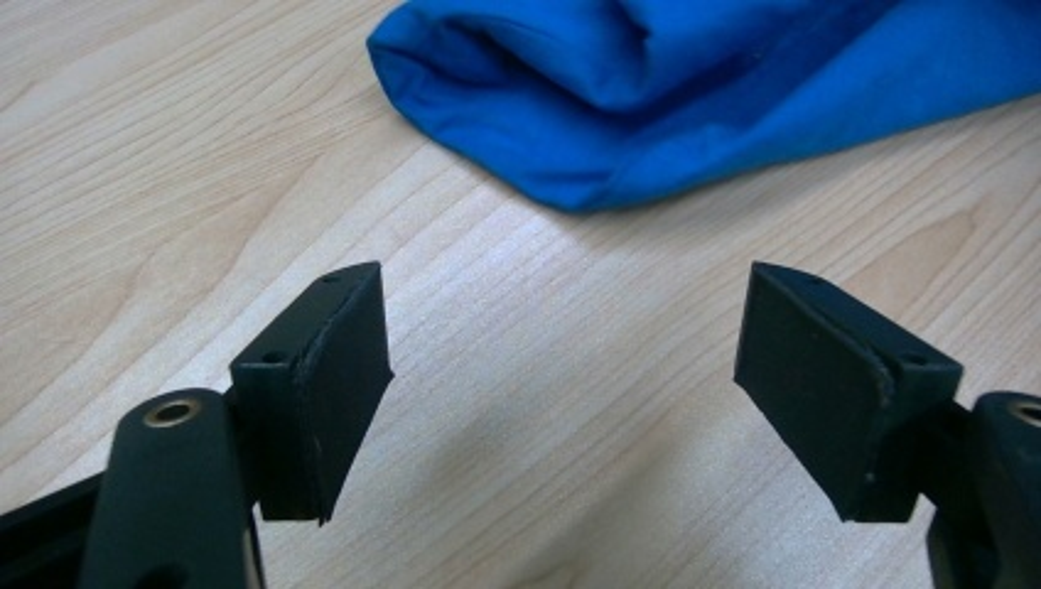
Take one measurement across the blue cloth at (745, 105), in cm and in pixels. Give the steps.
Physical size ≈ 18.5 cm
Edge pixels: (394, 105), (993, 105)
Size in pixels = 993 − 394 = 599 px
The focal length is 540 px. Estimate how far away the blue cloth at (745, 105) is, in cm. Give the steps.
Depth = focal length × physical size / size in pixels = 540 × 18.5 / 599 = 16.7 cm
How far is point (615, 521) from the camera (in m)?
0.115
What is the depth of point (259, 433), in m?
0.069
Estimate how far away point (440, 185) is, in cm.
15.8
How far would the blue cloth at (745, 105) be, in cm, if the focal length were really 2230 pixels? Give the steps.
Depth = focal length × physical size / size in pixels = 2230 × 18.5 / 599 = 68.9 cm
